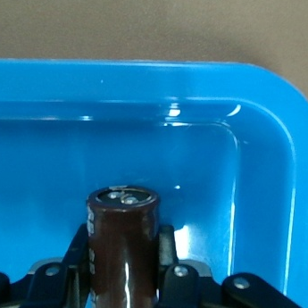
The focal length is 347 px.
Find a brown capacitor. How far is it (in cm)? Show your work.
Location: (122, 251)
Edges: (89, 260), (158, 260)
Size in pixels = 158 - 89 = 69 px
True size ≈ 2.6 cm
Depth = focal length * true size / size in pixels = 347 * 2.6 / 69 = 13.1 cm
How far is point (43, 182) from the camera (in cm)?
15.2
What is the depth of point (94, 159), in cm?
15.1
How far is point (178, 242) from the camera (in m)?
0.158
